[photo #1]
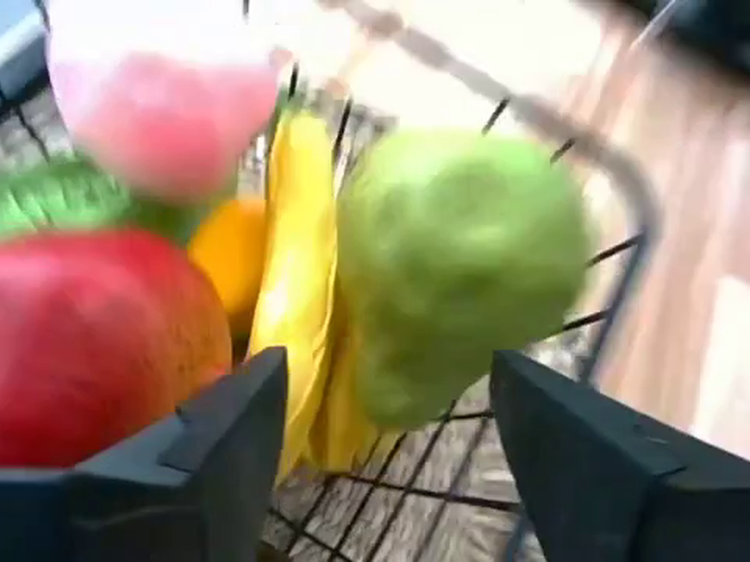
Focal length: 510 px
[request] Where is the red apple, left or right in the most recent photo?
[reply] left
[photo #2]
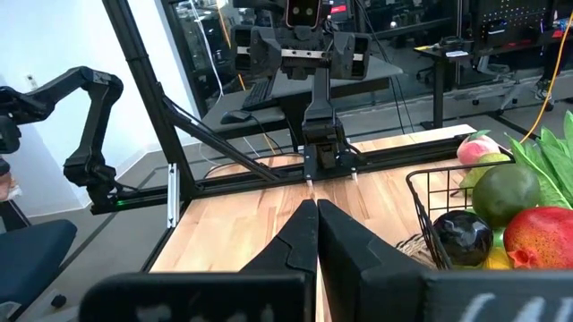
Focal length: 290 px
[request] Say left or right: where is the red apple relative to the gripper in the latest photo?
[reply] right
